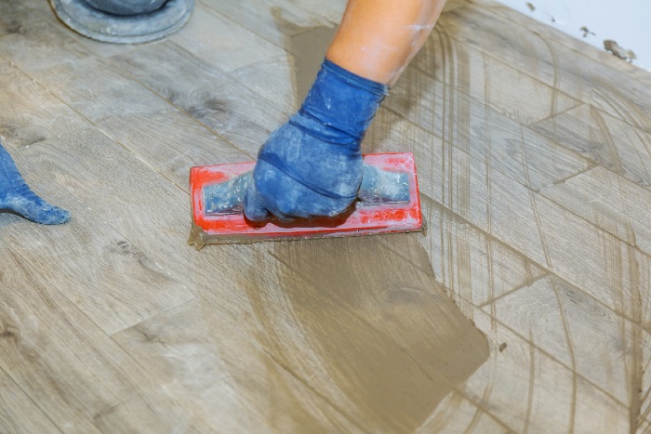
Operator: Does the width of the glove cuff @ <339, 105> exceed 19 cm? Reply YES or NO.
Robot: NO.
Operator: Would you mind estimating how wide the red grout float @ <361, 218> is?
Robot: Roughly 9.8 cm.
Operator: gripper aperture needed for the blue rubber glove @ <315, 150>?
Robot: Roughly 9.4 cm.
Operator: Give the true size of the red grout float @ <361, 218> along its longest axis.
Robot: Roughly 24.2 cm.
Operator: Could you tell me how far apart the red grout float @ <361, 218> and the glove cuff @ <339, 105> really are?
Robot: Roughly 16.6 cm.
